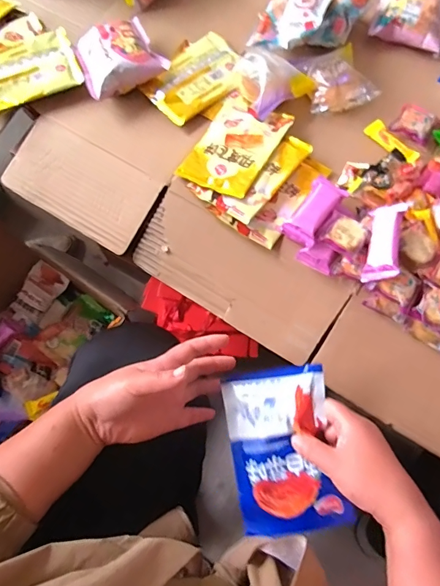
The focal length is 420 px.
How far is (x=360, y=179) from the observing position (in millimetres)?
559

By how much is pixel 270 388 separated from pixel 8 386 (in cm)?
57.0

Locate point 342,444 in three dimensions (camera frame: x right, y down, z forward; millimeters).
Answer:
(124, 152, 422)

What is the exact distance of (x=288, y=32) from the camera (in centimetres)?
58.3

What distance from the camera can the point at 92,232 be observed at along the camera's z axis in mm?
580

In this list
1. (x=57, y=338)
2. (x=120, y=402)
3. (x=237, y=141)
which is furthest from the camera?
(x=57, y=338)

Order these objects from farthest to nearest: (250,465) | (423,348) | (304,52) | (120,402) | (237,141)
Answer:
(304,52) → (237,141) → (423,348) → (250,465) → (120,402)

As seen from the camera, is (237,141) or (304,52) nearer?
(237,141)

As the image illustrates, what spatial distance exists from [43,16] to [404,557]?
850 millimetres

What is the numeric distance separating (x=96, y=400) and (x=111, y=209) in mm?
276

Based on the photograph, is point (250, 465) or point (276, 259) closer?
point (250, 465)

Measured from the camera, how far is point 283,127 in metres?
0.578

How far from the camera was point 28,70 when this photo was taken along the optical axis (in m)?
0.607

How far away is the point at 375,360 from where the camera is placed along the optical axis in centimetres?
52.3

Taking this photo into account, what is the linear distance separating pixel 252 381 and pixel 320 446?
0.099m

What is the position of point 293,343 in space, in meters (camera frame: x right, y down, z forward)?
(0.095, 0.064, 0.537)

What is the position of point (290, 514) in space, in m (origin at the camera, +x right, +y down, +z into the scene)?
(0.076, 0.237, 0.447)

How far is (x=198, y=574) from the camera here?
39.7 cm

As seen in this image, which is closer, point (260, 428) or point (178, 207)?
point (260, 428)

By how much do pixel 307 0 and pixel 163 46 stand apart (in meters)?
0.239

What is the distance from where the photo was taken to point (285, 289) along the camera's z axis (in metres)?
0.547

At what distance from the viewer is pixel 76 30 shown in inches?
24.96

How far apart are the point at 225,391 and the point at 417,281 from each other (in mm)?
268
